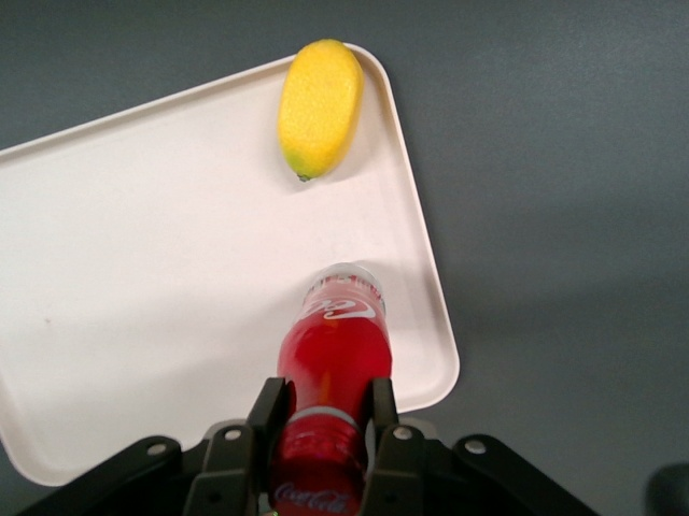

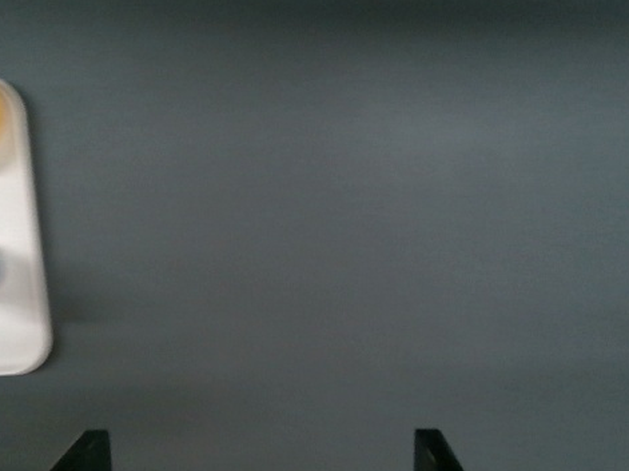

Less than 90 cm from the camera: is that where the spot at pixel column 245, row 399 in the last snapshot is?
yep
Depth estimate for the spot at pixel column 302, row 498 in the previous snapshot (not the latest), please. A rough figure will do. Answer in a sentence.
Along the camera's viewing axis, the spot at pixel column 302, row 498 in the previous snapshot (not the latest) is 11 cm out.
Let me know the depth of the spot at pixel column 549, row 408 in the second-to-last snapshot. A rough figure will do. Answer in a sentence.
The depth at the spot at pixel column 549, row 408 in the second-to-last snapshot is 31 cm.
